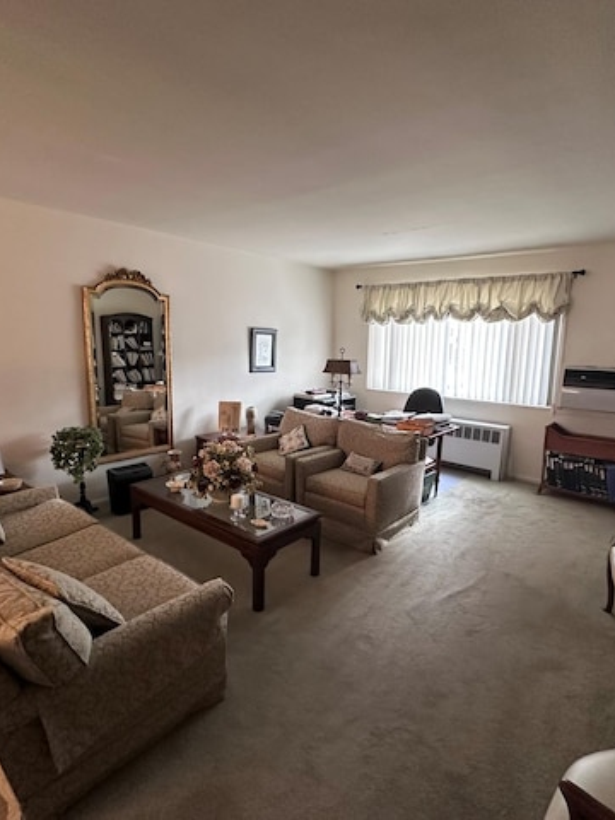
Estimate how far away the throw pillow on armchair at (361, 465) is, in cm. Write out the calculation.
Opposite edges: (345, 459), (378, 470)
Physical size ≈ 30.8 cm
Size in the image = √((378 - 345)² + (470 - 459)²) = 35 px
Focal length ≈ 430 px
Distance from the camera = focal length × physical size / size in the image = 430 × 30.8 / 35 = 378.4 cm
